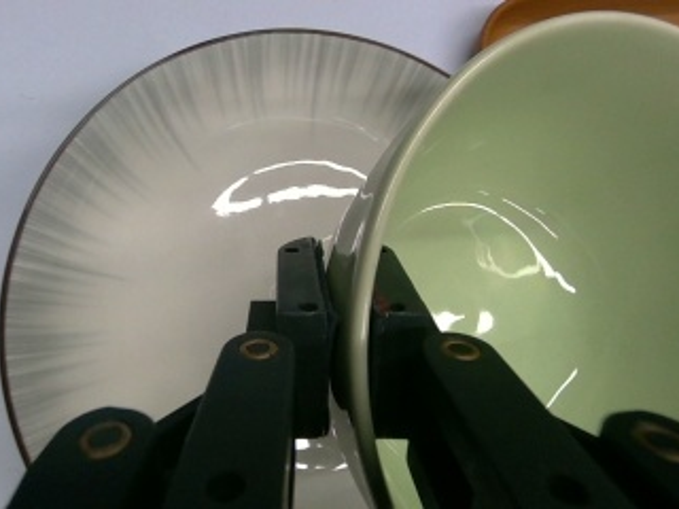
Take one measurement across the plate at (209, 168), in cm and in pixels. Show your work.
Physical size ≈ 15.0 cm
Edges: (10, 416), (326, 32)
Size in the image = √((326 - 10)² + (416 - 32)²) = 497 px
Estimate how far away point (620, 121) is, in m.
0.118
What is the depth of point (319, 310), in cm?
7.7
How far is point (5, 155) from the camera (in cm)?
15.6
